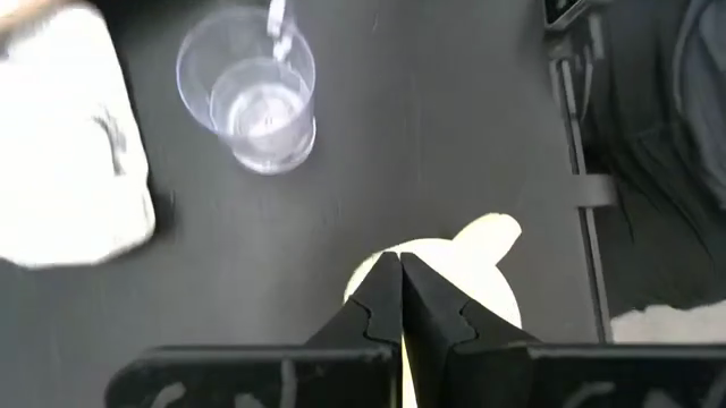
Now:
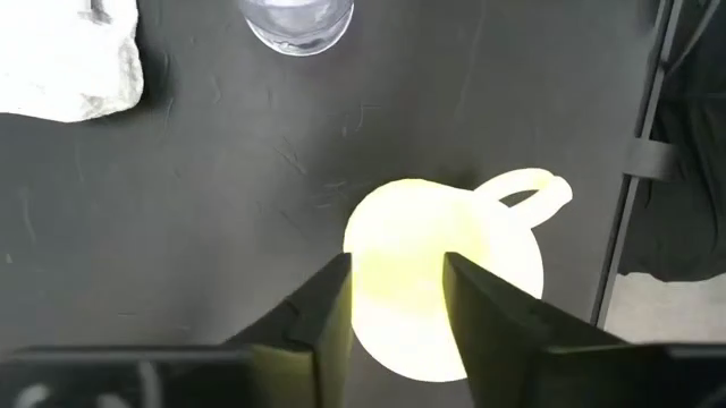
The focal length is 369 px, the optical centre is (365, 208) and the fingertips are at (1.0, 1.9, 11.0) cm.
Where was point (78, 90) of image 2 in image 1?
[106, 232]
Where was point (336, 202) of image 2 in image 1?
[335, 278]
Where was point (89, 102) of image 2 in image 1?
[113, 241]
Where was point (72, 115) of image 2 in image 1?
[99, 255]
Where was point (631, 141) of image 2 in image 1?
[571, 177]
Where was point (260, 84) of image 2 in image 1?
[251, 200]
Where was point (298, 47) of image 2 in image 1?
[279, 163]
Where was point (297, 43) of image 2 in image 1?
[277, 159]
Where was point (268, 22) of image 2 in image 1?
[251, 149]
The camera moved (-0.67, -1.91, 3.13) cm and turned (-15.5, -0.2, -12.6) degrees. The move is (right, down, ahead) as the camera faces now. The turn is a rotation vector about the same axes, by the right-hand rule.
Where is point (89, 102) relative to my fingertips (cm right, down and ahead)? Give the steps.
Match in image 1: (113, 241)
Lens distortion: small
With the camera's turn undone = (113, 241) rotated by (15.5, 0.2, 12.6) degrees = (117, 83)
Disparity in x = 117 − 89 = 28 px
Pixels from centre = 117 − 365 = -248 px
Depth = (focal length × move right − pixels from centre × move ahead) ÷ disparity = (369 × (-0.67) − (-248) × 3.13) ÷ 28 = (-247.23 − (-776.24)) ÷ 28 = 529.01 ÷ 28 = 18.9 cm
Right of the camera ≈ -14.4 cm
Down from the camera ≈ -5.5 cm
Offset = (right, down, depth) − fingertips = (-14.4, -5.5, 18.9) − (1.0, 1.9, 11.0) = (-15.4, -7.4, 7.9) cm
Would closing now pinch that exact spot? no
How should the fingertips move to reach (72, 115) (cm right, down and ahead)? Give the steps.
Match in image 1: (99, 255)
Lens distortion: small
With the camera's turn undone = (99, 255) rotated by (15.5, 0.2, 12.6) degrees = (102, 95)
Disparity in x = 102 − 72 = 30 px
Pixels from centre = 102 − 365 = -263 px
Depth = (focal length × move right − pixels from centre × move ahead) ÷ disparity = (369 × (-0.67) − (-263) × 3.13) ÷ 30 = (-247.23 − (-823.19)) ÷ 30 = 575.96 ÷ 30 = 19.2 cm
Right of the camera ≈ -15.5 cm
Down from the camera ≈ -4.9 cm
Offset = (right, down, depth) − fingertips = (-15.5, -4.9, 19.2) − (1.0, 1.9, 11.0) = (-16.5, -6.8, 8.2) cm
Would closing now pinch that exact spot? no
